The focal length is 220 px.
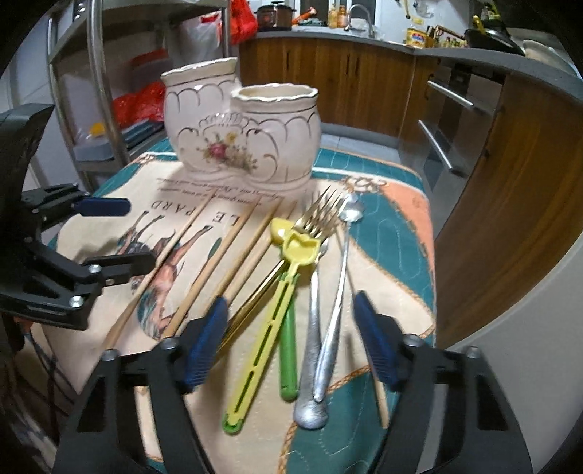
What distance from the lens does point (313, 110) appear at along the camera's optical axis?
0.177 metres

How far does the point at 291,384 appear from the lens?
0.105 meters

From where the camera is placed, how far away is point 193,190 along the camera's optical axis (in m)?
0.226

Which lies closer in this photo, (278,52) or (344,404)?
(344,404)

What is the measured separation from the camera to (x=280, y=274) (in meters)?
0.150

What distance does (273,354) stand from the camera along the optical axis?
122 mm

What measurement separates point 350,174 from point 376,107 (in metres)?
1.406

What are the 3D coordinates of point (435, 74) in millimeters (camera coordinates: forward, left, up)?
(650, -651, 757)

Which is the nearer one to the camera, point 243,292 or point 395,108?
point 243,292

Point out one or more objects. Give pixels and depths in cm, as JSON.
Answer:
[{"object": "gold fork", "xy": [317, 215], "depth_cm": 19.8}, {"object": "yellow plastic utensil", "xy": [270, 314], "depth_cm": 12.7}]

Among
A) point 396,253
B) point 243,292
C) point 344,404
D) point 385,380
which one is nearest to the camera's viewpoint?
point 385,380

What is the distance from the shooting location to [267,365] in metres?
0.117

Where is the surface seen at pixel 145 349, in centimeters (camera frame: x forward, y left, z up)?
(11.4, 9.9, -7.3)

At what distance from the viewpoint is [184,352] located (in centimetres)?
6.9

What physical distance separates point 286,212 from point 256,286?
80mm

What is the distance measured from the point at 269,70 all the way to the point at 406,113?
99.1 cm

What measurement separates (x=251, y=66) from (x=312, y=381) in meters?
1.767

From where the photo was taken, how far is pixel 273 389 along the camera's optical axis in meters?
0.108
